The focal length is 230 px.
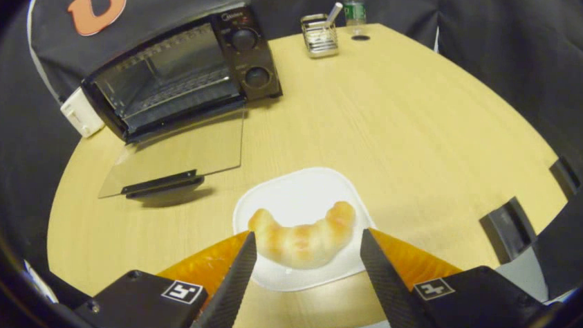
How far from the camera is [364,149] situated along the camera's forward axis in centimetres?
27.4

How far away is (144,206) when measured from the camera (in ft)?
0.968

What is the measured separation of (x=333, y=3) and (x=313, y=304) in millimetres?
943

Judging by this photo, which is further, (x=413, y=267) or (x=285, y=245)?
(x=285, y=245)

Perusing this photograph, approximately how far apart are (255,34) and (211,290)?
13.55 inches

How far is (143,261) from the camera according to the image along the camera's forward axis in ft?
0.757

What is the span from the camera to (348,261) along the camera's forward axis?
0.620 feet

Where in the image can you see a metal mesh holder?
(319, 35)

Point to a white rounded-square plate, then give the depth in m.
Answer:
(296, 196), 0.252 m

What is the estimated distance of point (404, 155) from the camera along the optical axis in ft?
0.831

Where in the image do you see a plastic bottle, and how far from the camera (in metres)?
(353, 2), 0.462 metres

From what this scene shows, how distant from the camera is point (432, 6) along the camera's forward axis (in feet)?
1.989

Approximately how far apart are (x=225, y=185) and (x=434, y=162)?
0.273 m

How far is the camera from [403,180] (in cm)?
23.3

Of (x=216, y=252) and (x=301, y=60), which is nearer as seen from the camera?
(x=216, y=252)

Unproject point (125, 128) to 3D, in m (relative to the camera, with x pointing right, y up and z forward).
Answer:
(-0.335, 0.072, 0.348)

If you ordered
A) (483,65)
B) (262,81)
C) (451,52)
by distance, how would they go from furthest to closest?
(451,52), (483,65), (262,81)

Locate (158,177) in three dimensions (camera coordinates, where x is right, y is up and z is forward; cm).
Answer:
(-22.6, -3.0, 32.7)

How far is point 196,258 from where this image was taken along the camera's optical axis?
0.105 metres

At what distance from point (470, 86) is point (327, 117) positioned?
0.304m
